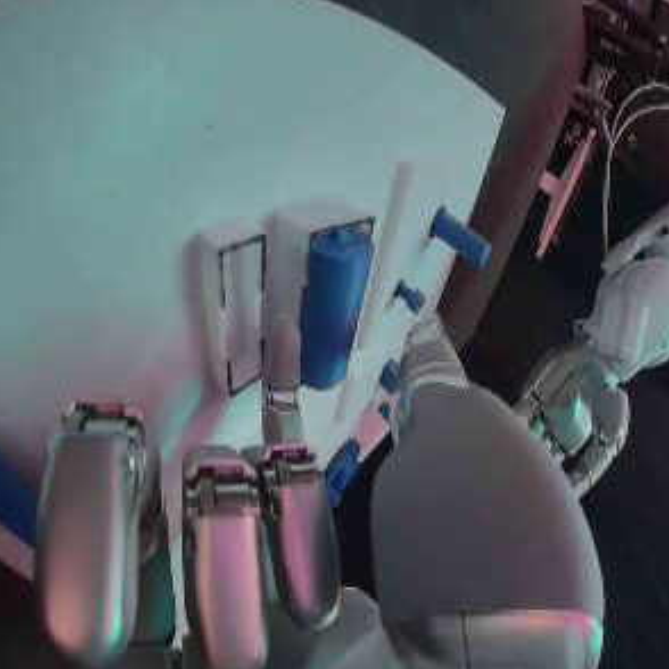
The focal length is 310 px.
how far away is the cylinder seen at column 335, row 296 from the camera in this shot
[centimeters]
roughly 11.8 cm
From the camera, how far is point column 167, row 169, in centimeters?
roughly 7.7 cm
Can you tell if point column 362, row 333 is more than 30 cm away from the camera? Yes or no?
no
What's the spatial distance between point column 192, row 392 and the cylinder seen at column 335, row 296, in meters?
roughly 0.066 m
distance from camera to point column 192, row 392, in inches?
roughly 4.6 in
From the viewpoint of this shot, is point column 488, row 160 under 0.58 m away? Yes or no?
yes
